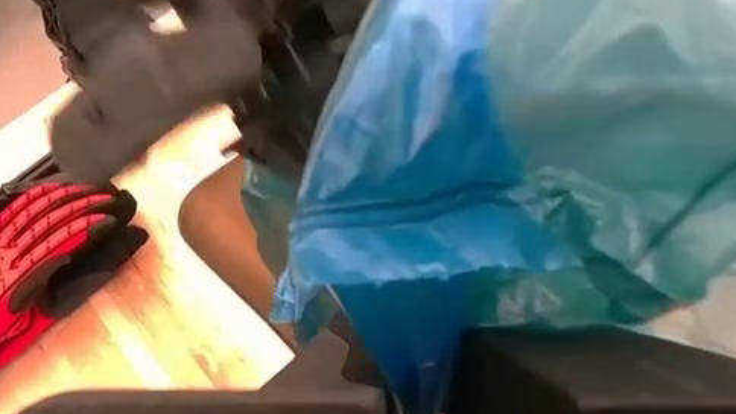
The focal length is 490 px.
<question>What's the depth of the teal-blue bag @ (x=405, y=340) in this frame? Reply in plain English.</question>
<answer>Depth: 6.8 cm.</answer>
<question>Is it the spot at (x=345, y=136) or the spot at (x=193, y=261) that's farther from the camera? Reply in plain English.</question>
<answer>The more distant is the spot at (x=193, y=261).</answer>
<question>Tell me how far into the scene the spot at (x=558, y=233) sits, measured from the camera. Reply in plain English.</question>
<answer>Estimated at 7.1 cm.</answer>
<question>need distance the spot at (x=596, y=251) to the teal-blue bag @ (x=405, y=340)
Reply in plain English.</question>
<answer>Estimated: 3.0 cm.</answer>
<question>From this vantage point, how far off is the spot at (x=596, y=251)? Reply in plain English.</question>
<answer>Somewhere near 7.1 cm.</answer>
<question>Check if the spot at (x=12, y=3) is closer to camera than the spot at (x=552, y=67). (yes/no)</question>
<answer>no</answer>
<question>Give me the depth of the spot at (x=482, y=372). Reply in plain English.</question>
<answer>6.5 cm.</answer>
